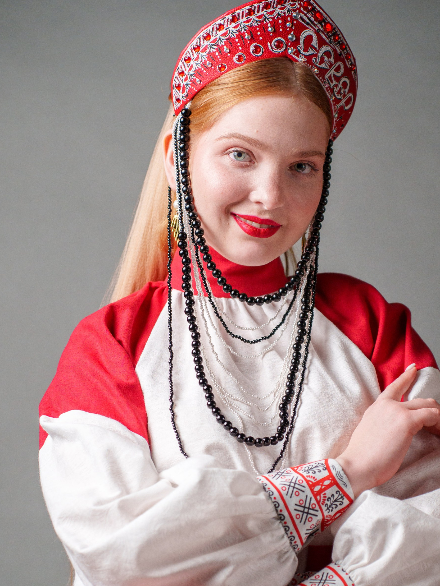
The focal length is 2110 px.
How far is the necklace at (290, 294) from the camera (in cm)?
210.0
